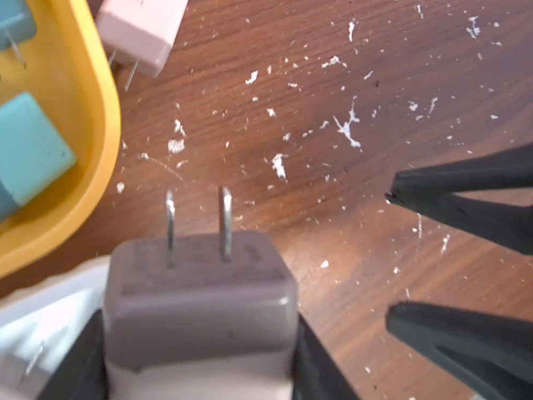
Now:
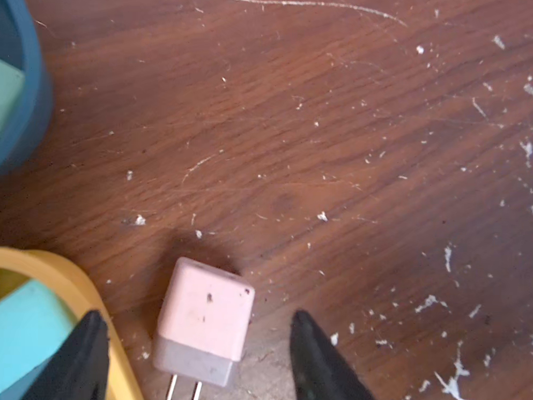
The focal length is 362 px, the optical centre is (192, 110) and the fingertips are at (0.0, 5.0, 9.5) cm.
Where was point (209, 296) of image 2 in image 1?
out of view
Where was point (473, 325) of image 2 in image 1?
[365, 85]
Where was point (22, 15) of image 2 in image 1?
out of view
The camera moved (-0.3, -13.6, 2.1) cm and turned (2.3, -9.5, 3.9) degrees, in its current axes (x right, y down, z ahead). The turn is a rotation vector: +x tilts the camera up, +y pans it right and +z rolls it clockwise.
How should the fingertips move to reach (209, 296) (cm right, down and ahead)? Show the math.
Same point in image 1: out of view, so can't triangulate
Estimated depth ≈ 17.1 cm
Right of the camera ≈ 0.8 cm
Down from the camera ≈ 8.1 cm
Offset = (right, down, depth) - fingertips = (0.8, 8.1, 17.1) - (0.0, 5.0, 9.5) = (0.8, 3.1, 7.6) cm
Is that point where the fingertips would close? no
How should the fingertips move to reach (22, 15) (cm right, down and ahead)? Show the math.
Same point in image 1: out of view, so can't triangulate
Estimated depth ≈ 14.3 cm
Right of the camera ≈ -6.7 cm
Down from the camera ≈ -3.5 cm
Offset = (right, down, depth) - fingertips = (-6.7, -3.5, 14.3) - (0.0, 5.0, 9.5) = (-6.7, -8.5, 4.8) cm
Is that point where the fingertips would close? no
